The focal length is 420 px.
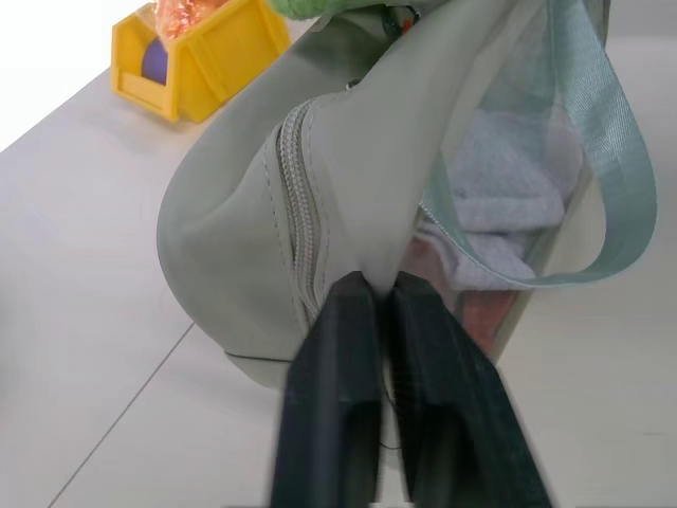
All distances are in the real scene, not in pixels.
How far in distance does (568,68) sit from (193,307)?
0.196 meters

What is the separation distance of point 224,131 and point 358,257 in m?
0.068

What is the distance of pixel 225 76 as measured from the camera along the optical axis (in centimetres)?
41.0

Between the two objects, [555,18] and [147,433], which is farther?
[147,433]

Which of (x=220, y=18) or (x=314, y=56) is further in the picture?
(x=220, y=18)

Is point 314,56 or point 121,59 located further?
point 121,59

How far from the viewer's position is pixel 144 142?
1.387 feet

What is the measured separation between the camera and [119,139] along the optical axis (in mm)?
438

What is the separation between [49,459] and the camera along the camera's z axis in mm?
246

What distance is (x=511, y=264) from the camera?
21.5 centimetres

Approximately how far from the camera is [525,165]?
22.6 cm

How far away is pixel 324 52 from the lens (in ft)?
0.512

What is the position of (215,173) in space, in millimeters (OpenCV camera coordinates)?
(-37, -25, 127)

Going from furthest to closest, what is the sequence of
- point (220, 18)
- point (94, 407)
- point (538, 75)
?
point (220, 18) → point (94, 407) → point (538, 75)

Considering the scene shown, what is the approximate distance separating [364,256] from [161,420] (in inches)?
8.06

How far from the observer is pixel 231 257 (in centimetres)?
12.3

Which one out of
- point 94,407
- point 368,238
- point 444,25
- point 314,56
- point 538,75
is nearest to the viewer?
point 368,238

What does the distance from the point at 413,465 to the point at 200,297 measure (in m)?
0.091

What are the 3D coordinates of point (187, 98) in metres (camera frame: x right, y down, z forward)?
(-0.142, -0.148, 0.391)

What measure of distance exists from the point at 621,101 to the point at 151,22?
1.311 ft

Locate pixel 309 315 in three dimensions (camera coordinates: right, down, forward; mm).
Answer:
(-9, 18, 126)

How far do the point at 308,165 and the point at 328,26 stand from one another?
0.284 ft

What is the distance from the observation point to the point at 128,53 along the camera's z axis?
1.407 ft
